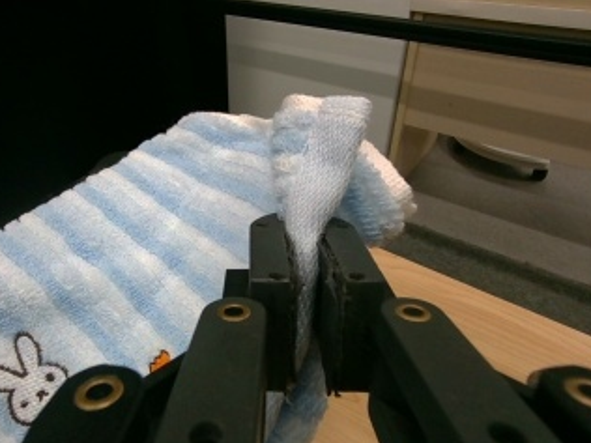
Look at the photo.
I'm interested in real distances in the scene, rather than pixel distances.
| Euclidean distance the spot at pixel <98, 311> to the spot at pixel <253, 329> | 8.6 centimetres |
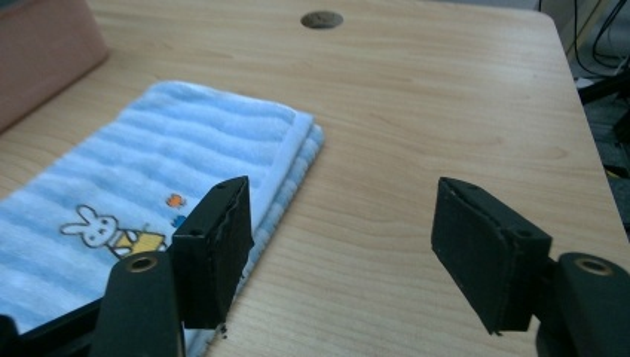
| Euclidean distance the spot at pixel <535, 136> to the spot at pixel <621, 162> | 111.0 centimetres |
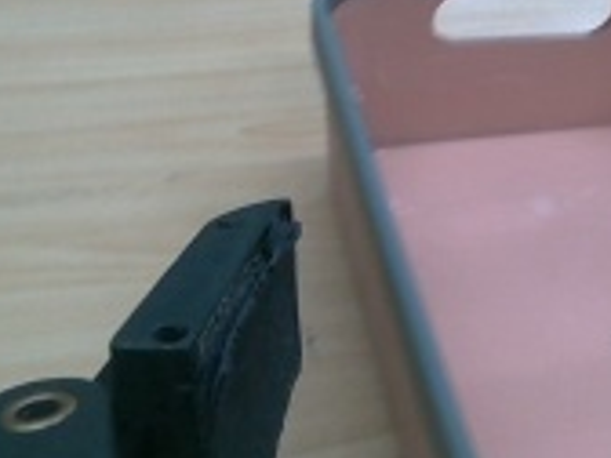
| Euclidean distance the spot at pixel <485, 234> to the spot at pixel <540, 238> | 2.3 centimetres |
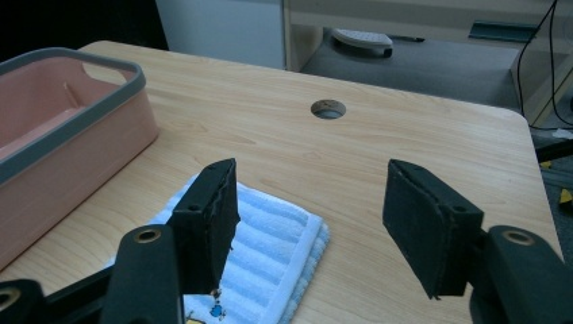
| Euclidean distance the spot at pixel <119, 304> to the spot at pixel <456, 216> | 6.9 centimetres |
